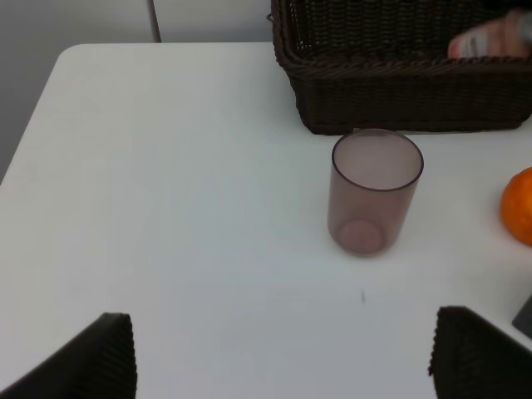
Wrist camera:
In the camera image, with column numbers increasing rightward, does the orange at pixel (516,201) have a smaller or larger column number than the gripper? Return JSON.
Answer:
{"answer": "larger"}
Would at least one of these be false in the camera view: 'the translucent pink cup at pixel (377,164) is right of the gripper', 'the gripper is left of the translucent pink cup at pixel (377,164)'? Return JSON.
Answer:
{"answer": "no"}
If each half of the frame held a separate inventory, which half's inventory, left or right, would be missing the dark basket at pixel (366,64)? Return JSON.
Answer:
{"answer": "left"}
